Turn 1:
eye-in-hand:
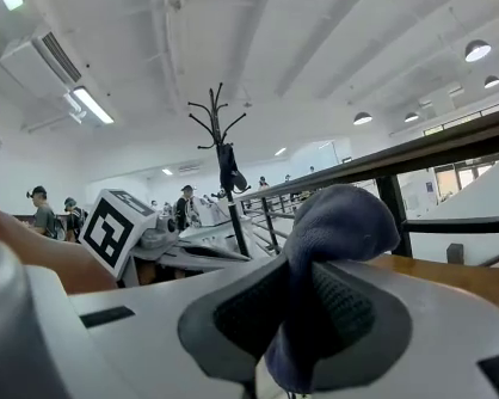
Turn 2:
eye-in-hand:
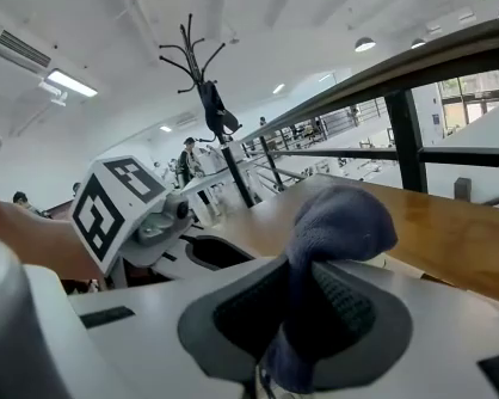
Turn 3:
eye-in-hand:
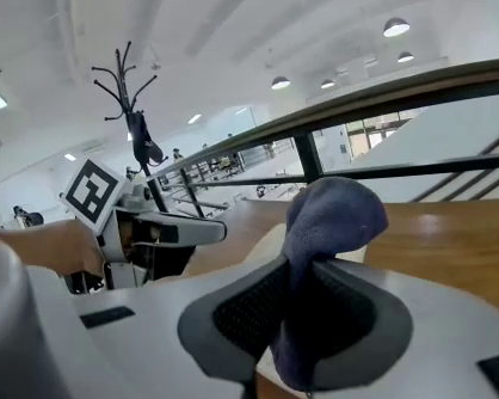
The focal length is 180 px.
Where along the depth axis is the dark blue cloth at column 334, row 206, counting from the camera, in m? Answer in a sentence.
The picture puts the dark blue cloth at column 334, row 206 at a depth of 0.10 meters.
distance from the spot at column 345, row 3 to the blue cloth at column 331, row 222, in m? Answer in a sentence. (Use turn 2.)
The spot at column 345, row 3 and the blue cloth at column 331, row 222 sit about 6.42 meters from each other.
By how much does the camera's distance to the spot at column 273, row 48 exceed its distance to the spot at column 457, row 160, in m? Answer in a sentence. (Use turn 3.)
Subtracting the depth of the spot at column 457, row 160 from that of the spot at column 273, row 48 gives 4.37 meters.
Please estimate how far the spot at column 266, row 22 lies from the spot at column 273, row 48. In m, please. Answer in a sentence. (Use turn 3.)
Between the spot at column 266, row 22 and the spot at column 273, row 48, the distance is 1.26 meters.
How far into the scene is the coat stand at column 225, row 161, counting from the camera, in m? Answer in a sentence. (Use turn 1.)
From the lens, the coat stand at column 225, row 161 is about 1.12 meters away.
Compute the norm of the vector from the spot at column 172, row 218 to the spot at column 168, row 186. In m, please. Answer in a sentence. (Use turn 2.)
Taking depth into account, the spot at column 172, row 218 and the spot at column 168, row 186 are 0.04 meters apart.
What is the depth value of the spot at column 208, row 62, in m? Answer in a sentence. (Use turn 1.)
Measured from the camera, the spot at column 208, row 62 is 3.49 meters away.
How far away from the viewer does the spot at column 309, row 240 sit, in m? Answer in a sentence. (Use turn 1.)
The spot at column 309, row 240 lies at roughly 0.10 meters from the camera.
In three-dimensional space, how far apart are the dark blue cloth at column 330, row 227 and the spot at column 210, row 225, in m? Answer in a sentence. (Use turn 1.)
The distance from the dark blue cloth at column 330, row 227 to the spot at column 210, row 225 is 2.52 meters.
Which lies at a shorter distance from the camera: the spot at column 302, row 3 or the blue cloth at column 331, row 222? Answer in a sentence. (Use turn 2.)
Between the spot at column 302, row 3 and the blue cloth at column 331, row 222, the lens is nearest to the blue cloth at column 331, row 222.
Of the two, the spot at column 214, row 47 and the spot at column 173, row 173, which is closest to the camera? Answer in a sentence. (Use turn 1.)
From the camera's viewpoint, the closer of the spot at column 214, row 47 and the spot at column 173, row 173 is the spot at column 214, row 47.
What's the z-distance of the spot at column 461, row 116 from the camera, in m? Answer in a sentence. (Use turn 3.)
The range from the camera to the spot at column 461, row 116 is 0.82 meters.
